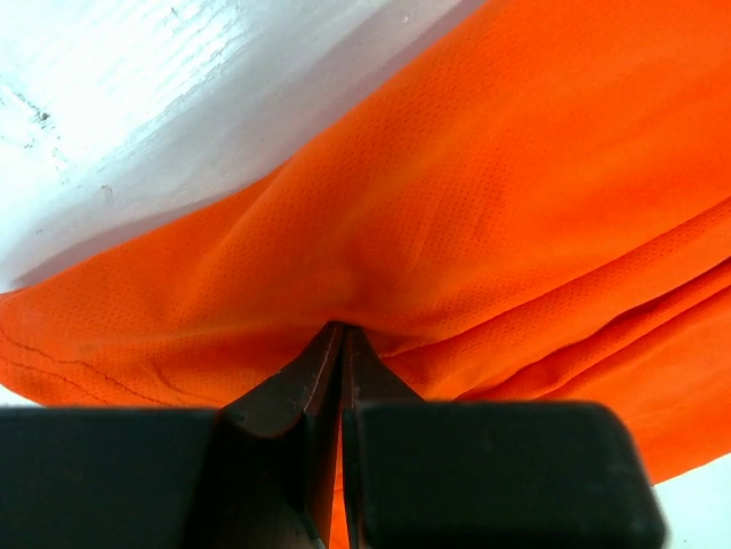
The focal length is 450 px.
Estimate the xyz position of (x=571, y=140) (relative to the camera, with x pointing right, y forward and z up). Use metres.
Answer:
(0.057, 0.120, 0.038)

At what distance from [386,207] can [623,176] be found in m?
0.07

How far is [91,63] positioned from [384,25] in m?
0.07

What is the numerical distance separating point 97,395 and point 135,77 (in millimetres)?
96

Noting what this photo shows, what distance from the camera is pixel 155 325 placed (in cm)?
12.9

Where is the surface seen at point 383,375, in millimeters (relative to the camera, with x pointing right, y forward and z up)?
(5, 97, -20)

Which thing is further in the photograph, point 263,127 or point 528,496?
point 263,127

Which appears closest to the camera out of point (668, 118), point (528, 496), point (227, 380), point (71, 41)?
point (528, 496)

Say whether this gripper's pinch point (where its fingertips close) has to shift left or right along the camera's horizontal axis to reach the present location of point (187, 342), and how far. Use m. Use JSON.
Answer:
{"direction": "left", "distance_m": 0.047}

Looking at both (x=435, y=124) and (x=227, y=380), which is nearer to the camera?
(x=435, y=124)

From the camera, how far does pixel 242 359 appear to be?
0.14 meters

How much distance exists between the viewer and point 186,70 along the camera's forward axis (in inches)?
4.11

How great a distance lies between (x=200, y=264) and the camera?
124 mm

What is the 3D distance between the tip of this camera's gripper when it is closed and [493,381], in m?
0.06

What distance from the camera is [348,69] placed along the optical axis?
0.11m

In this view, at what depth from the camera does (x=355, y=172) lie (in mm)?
115

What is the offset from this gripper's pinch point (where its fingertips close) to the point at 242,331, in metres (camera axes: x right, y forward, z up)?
(-0.030, -0.015, 0.002)

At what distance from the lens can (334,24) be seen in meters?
0.10

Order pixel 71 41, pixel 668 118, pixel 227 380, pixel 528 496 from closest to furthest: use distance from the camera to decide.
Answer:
1. pixel 528 496
2. pixel 71 41
3. pixel 668 118
4. pixel 227 380

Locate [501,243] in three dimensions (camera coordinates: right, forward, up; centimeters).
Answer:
(4.0, 12.8, 1.1)

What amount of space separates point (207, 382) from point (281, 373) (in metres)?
0.06

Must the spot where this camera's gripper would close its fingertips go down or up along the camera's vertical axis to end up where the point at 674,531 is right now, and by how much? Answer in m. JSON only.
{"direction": "down", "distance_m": 0.134}

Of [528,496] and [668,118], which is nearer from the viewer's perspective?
[528,496]

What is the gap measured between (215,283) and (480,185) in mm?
77

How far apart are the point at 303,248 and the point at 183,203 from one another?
35 mm

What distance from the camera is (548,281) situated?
5.44 inches

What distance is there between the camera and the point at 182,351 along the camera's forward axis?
13.6 cm
